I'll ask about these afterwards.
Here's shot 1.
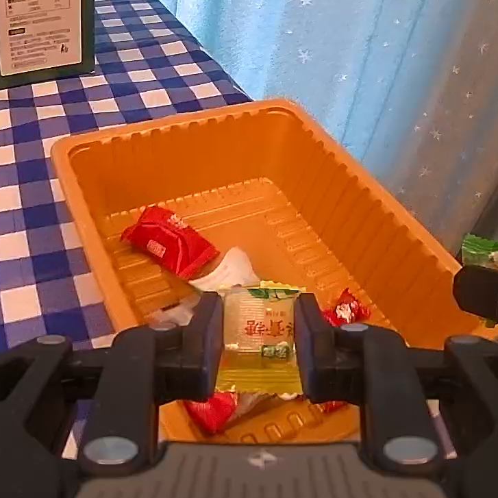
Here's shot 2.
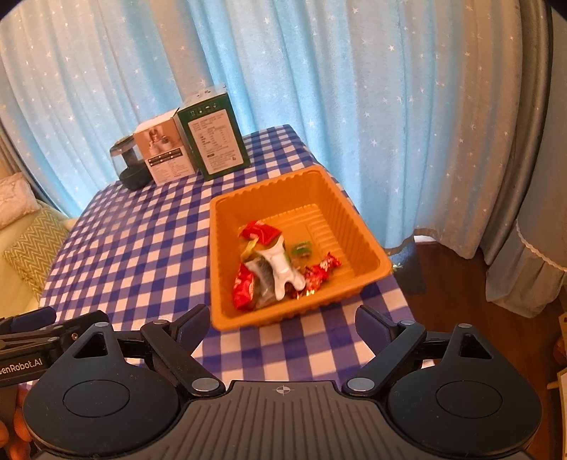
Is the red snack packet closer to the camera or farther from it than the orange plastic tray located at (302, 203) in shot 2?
Closer.

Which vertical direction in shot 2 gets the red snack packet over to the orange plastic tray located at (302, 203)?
Up.

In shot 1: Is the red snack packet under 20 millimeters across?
Nope.

